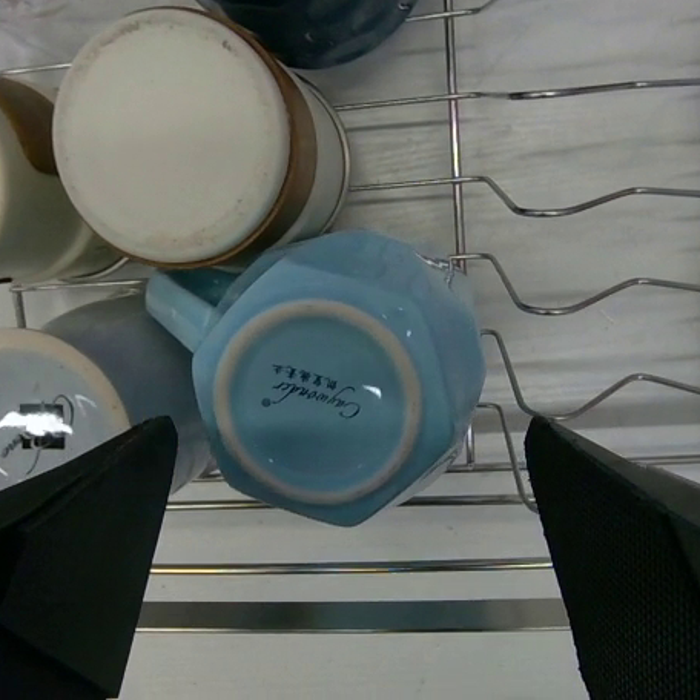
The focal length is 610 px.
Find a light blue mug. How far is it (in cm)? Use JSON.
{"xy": [332, 369], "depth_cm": 13.0}
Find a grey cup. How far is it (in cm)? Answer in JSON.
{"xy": [34, 418], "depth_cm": 16.5}
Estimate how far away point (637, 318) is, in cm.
25.5
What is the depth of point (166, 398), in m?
0.175
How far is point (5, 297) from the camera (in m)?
0.288
